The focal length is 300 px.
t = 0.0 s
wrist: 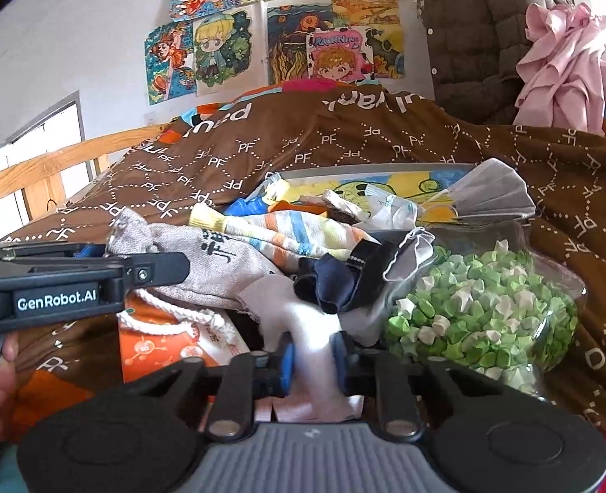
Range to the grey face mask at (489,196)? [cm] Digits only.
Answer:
27.6
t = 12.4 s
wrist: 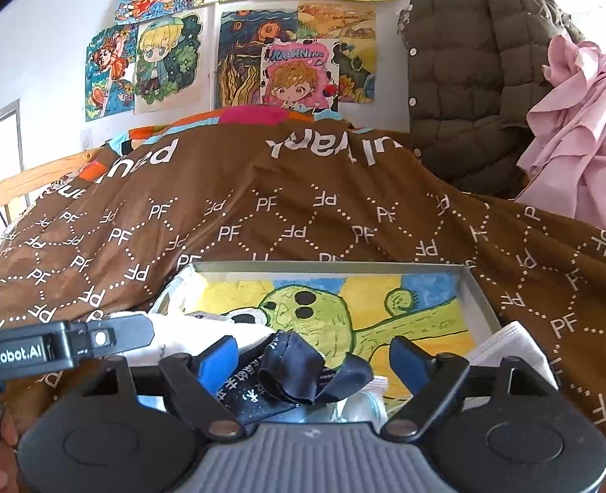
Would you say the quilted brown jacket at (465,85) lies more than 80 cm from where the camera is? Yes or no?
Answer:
no
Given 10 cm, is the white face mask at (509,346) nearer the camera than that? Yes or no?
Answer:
no
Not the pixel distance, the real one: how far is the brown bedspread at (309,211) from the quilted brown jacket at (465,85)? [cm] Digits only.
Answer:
46.8
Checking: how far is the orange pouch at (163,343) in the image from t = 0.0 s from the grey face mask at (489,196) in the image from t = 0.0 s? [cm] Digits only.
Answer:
32.4
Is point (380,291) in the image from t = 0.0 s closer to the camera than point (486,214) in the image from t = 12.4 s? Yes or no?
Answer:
yes
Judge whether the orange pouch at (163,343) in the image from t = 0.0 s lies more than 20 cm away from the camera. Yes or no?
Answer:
no
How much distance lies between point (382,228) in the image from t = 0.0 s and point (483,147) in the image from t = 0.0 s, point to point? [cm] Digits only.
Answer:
32.2
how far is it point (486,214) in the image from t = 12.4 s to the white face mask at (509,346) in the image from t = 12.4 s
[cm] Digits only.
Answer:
25.1
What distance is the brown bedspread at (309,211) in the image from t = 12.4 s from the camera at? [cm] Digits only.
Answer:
43.5
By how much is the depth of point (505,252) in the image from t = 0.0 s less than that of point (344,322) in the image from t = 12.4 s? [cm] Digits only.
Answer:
11.5
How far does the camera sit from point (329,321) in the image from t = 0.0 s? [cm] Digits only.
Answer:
13.4
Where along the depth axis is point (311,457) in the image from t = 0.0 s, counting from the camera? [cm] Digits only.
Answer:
4.5
